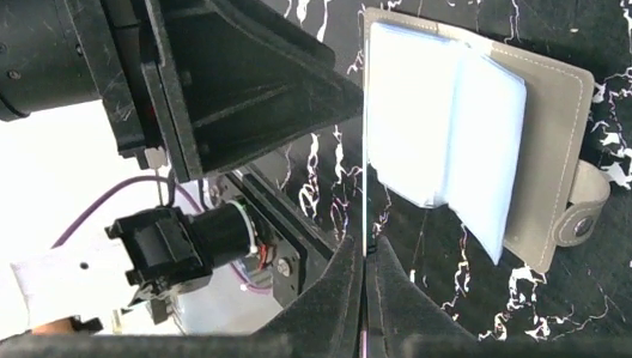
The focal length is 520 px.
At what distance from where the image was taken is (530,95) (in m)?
0.23

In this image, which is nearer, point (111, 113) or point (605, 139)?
point (111, 113)

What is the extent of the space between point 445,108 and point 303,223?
247mm

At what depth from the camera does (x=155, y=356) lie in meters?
0.03

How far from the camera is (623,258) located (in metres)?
0.23

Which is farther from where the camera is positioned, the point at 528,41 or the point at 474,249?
the point at 474,249

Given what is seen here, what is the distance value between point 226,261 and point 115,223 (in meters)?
0.12

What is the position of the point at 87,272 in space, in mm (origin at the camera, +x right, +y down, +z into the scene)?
(-191, 79, 461)

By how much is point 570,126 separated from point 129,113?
177mm

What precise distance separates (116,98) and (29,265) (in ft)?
1.04

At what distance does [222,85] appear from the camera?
0.656 feet

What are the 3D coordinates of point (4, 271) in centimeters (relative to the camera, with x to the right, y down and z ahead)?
(-24.3, 7.2, 43.3)

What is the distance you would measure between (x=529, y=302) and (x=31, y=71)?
0.862ft

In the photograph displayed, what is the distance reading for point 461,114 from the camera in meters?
0.27

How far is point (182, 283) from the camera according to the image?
1.669 ft

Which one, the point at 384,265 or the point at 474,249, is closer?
the point at 384,265

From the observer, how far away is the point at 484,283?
312 mm

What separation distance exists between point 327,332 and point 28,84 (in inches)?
6.22

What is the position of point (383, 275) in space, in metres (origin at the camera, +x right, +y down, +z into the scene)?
(0.014, 0.020, 0.107)

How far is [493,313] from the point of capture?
313 millimetres

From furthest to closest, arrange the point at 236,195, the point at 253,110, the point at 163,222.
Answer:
the point at 236,195 > the point at 163,222 > the point at 253,110

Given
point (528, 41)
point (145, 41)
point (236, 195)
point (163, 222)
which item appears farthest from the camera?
point (236, 195)

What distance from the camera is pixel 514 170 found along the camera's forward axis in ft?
0.74
